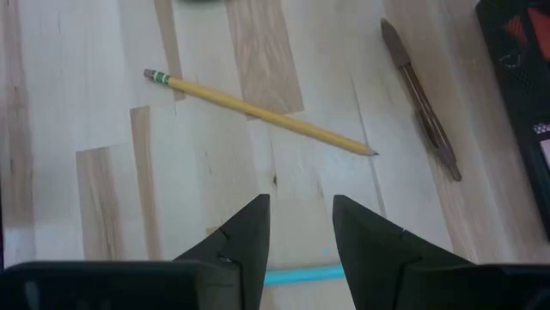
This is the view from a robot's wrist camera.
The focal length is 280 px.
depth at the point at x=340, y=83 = 0.226 m
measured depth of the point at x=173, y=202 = 0.206 m
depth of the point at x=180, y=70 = 0.223 m
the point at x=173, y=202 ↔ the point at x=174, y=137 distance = 0.049 m
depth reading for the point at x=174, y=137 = 0.214 m
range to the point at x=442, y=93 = 0.228 m
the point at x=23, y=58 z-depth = 0.219 m
